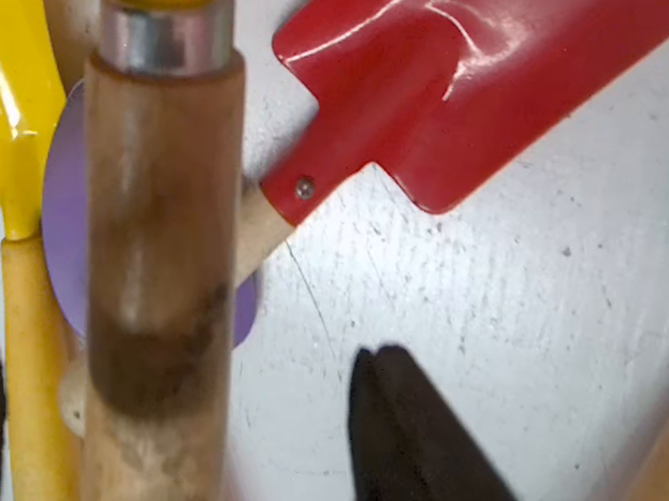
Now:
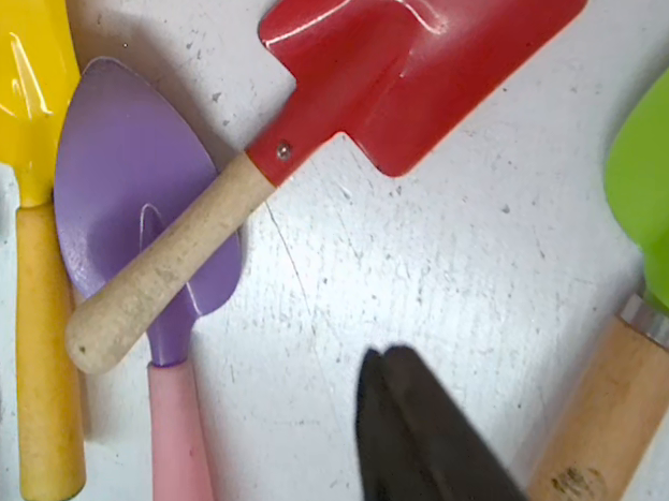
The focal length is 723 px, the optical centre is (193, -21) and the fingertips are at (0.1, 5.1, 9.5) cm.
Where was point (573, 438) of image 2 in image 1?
out of view
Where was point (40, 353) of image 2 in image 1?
[32, 401]
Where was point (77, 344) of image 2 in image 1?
[70, 404]
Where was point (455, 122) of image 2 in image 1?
[510, 156]
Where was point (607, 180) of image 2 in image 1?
out of view
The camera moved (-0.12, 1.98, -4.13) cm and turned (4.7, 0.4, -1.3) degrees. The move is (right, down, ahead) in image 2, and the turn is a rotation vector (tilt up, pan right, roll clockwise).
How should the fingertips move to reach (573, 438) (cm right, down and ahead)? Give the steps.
In image 1: out of view, so can't triangulate
Depth by eye ≈ 21.9 cm
Right of the camera ≈ 11.6 cm
Down from the camera ≈ 13.0 cm
From the fingertips = (right, down, depth) − fingertips = (11.6, 13.0, 21.9) − (0.1, 5.1, 9.5) = (11.5, 7.9, 12.4) cm
Would the fingertips close on that exact spot? no
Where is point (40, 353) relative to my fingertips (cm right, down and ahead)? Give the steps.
In image 1: (32, 401)
Lens distortion: small
Without the rotation = (32, 401) rotated by (-4.7, -0.4, 1.3) degrees = (7, 481)
Shift in y = 481 − 353 = 128 px
Pixels from centre = 481 − (-21) = 502 px
Depth = (focal length × move down − pixels from centre × move ahead) ÷ shift = (723 × 1.98 − 502 × (-4.13)) ÷ 128 = (1431.54 − (-2073.26)) ÷ 128 = 3504.8 ÷ 128 = 27.4 cm
Right of the camera ≈ -5.8 cm
Down from the camera ≈ 13.2 cm
From the fingertips = (right, down, depth) − fingertips = (-5.8, 13.2, 27.4) − (0.1, 5.1, 9.5) = (-5.9, 8.1, 17.9) cm
Would the fingertips close on that exact spot? no
